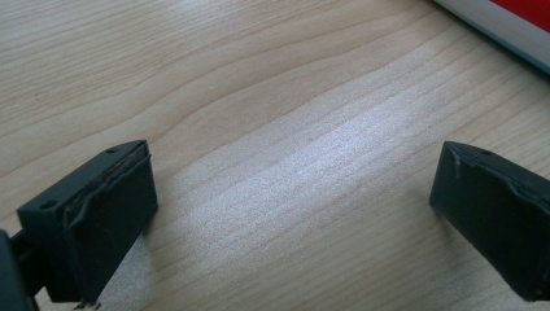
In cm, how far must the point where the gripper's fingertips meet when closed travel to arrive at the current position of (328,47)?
5.4

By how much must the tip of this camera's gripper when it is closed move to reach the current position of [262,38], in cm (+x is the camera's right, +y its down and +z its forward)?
(-1.5, -5.5, 1.5)

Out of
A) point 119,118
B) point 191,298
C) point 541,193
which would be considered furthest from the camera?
point 119,118

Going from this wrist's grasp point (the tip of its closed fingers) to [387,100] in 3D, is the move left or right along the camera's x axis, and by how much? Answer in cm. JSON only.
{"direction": "right", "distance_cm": 3.6}

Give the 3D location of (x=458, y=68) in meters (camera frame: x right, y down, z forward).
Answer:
(0.080, -0.038, 0.122)

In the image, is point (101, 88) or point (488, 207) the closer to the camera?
point (488, 207)

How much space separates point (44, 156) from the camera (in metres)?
0.103

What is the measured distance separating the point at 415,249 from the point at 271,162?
57mm

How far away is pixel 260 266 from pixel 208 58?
8.7 centimetres

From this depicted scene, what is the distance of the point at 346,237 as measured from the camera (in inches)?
3.74

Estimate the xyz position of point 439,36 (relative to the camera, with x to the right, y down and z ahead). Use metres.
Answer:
(0.076, -0.055, 0.129)

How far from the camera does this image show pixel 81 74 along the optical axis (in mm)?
117

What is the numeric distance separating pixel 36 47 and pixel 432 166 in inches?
6.75

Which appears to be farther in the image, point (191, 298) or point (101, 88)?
point (101, 88)

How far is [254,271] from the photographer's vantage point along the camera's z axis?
0.090 meters

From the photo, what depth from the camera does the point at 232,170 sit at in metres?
0.103

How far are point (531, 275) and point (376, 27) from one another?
0.364 ft

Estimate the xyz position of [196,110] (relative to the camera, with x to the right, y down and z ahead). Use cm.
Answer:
(-3.1, -1.8, 11.2)

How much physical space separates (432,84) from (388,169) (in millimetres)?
45

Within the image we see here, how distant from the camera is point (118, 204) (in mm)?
68

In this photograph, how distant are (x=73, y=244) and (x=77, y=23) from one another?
11.7cm

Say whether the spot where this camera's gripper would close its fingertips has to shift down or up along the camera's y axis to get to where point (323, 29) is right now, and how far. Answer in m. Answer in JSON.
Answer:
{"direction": "up", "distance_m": 0.060}

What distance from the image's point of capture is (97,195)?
0.201 ft

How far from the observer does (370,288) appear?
0.293 ft

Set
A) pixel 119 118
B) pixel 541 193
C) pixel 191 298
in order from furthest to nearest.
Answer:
1. pixel 119 118
2. pixel 191 298
3. pixel 541 193

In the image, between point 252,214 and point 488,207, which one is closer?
point 488,207

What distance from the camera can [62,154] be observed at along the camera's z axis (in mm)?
103
